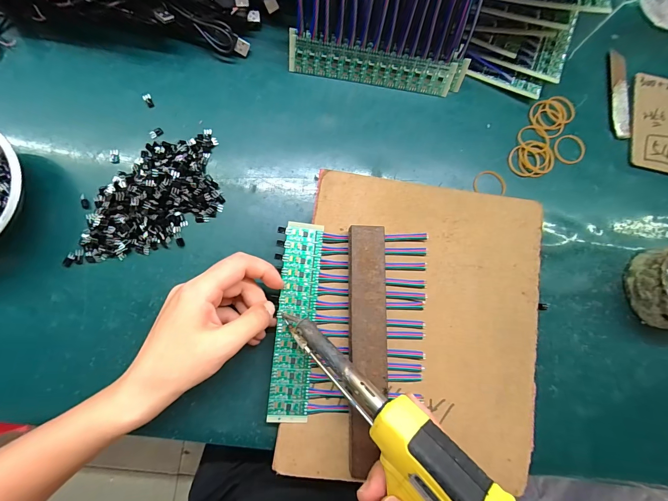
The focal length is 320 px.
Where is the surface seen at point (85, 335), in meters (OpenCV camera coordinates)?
(-0.215, 0.073, 0.281)

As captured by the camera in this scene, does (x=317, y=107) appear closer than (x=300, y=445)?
No

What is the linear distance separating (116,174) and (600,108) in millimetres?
512

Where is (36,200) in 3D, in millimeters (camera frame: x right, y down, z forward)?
(-277, -47, 302)

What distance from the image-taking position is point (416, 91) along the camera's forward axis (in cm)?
34.5

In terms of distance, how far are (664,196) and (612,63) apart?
0.163m

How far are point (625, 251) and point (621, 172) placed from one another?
8.9 centimetres

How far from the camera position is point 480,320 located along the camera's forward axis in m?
0.293

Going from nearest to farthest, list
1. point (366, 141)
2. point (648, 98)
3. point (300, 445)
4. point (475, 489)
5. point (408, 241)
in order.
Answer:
point (475, 489) → point (300, 445) → point (408, 241) → point (366, 141) → point (648, 98)

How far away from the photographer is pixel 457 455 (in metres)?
0.181

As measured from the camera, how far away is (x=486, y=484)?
6.75 inches

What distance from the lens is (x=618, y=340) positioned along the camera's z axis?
324 millimetres

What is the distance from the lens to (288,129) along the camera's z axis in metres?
0.327

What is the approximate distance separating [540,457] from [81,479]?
1.174 metres

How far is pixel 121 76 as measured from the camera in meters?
0.320

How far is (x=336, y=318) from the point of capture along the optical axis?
0.921 ft

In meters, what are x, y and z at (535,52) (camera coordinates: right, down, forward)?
(0.216, -0.213, 0.350)

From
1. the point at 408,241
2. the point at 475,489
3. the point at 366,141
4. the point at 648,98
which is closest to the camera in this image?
the point at 475,489

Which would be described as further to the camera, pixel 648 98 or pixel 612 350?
pixel 648 98

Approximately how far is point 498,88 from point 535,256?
0.191m

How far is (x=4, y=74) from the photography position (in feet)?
1.023

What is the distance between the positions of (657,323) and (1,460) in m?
0.545

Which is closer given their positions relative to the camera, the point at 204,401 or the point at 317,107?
the point at 204,401
